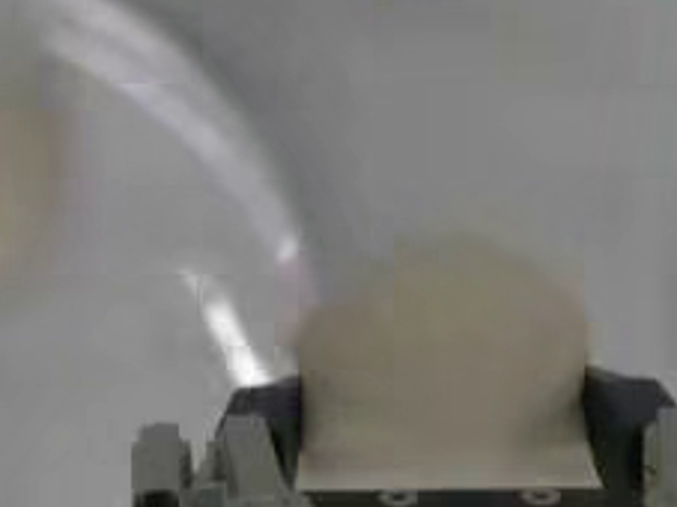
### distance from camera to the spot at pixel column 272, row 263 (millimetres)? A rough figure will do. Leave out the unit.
373

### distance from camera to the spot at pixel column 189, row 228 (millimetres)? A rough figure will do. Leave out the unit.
367

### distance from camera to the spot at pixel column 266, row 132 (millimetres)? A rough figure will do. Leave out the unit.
392

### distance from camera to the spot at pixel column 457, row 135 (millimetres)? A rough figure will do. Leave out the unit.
428

